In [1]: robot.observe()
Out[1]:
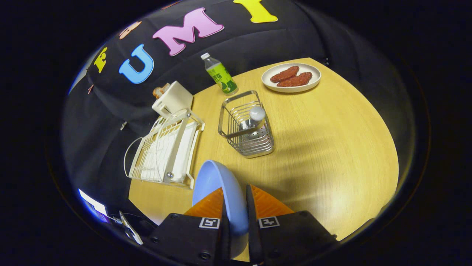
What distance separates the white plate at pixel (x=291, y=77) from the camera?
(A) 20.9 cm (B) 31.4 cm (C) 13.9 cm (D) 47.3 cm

(B) 31.4 cm

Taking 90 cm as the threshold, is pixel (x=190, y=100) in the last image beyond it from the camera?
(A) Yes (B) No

(B) No

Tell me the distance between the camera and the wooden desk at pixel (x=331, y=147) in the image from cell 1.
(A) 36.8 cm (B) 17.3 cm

(B) 17.3 cm

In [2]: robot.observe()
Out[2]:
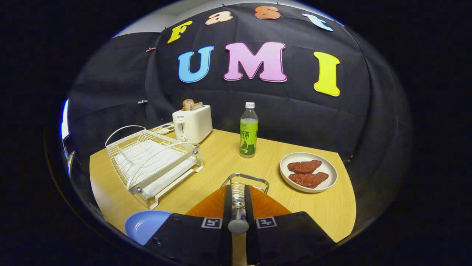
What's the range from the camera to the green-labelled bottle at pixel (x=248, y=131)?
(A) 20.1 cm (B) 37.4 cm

(B) 37.4 cm

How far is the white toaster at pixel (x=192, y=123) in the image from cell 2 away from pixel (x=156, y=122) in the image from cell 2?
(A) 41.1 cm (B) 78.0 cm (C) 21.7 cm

(B) 78.0 cm

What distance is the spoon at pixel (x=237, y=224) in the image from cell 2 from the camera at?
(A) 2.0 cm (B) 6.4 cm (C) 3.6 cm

(B) 6.4 cm

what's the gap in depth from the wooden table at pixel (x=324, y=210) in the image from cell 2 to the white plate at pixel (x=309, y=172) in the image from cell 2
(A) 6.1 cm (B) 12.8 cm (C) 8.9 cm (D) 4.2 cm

(B) 12.8 cm

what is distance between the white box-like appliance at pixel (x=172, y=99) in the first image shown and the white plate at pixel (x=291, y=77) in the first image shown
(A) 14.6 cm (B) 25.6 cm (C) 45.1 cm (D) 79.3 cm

(C) 45.1 cm

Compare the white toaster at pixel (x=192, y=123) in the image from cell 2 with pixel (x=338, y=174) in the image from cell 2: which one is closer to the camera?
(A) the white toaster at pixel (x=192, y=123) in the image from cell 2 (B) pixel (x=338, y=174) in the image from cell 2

(B) pixel (x=338, y=174) in the image from cell 2

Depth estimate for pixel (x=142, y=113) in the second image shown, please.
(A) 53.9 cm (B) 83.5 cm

(B) 83.5 cm

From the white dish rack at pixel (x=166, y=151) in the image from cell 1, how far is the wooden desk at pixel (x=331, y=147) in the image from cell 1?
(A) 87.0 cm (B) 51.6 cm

(B) 51.6 cm

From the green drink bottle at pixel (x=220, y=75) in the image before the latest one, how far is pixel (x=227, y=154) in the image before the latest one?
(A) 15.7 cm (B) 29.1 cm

(B) 29.1 cm

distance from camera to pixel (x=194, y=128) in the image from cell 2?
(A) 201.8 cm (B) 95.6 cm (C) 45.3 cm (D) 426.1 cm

(C) 45.3 cm

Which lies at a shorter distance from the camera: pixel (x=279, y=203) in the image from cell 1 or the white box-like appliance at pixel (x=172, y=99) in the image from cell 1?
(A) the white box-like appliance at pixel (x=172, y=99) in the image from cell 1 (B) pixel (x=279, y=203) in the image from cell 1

(B) pixel (x=279, y=203) in the image from cell 1

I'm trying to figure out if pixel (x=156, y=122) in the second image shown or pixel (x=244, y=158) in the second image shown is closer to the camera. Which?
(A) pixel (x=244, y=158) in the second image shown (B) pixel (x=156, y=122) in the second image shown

(A) pixel (x=244, y=158) in the second image shown

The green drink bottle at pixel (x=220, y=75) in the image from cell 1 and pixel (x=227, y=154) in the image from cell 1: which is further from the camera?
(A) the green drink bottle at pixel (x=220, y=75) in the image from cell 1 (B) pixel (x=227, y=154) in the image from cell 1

(A) the green drink bottle at pixel (x=220, y=75) in the image from cell 1

